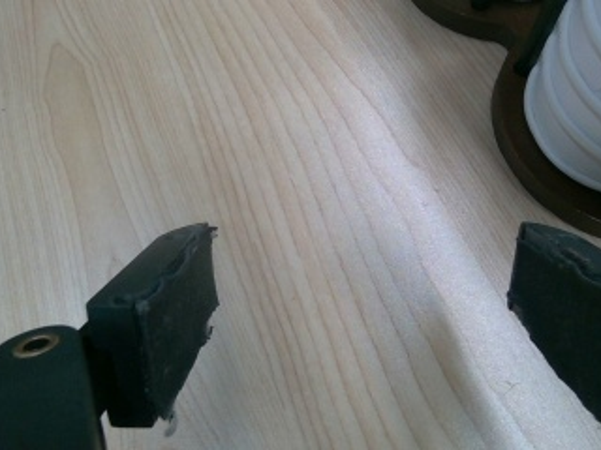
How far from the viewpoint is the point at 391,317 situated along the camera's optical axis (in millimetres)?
145

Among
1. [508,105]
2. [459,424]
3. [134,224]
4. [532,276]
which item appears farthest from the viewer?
[134,224]

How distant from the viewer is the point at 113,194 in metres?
0.181

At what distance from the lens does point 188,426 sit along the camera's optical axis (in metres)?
0.144

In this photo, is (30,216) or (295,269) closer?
(295,269)

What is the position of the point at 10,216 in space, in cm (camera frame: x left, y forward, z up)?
(12.6, 18.6, 0.4)

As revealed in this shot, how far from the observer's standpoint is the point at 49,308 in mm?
168

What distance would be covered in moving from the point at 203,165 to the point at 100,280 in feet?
0.203

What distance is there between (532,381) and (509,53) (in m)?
0.128

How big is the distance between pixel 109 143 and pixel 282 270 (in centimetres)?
10.2

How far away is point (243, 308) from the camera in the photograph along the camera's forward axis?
0.508 ft

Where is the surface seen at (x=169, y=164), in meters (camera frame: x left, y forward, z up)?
(0.056, 0.182, 0.027)

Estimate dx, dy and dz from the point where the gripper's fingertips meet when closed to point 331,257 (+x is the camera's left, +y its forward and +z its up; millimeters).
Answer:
(5, 44, -6)

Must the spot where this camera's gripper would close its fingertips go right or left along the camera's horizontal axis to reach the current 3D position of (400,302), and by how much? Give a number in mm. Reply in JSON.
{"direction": "right", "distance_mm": 20}

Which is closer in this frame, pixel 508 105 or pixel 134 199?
pixel 508 105

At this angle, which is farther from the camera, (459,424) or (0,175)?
(0,175)

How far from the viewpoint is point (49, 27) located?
22.2 cm

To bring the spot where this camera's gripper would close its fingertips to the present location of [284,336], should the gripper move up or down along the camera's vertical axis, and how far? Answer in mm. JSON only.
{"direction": "down", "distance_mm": 34}

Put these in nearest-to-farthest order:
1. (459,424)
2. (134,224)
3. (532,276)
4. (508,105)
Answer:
(532,276) → (459,424) → (508,105) → (134,224)

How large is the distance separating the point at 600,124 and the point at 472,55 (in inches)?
3.05

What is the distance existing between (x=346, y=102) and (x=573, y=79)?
0.088 meters

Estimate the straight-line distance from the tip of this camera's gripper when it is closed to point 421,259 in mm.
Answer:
48

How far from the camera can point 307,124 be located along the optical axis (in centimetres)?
17.7

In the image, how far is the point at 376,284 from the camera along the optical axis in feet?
0.491

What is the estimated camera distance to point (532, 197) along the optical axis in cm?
15.1

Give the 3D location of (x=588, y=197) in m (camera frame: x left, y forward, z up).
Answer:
(-0.102, 0.136, 0.010)

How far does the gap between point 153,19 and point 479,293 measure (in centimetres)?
20.3
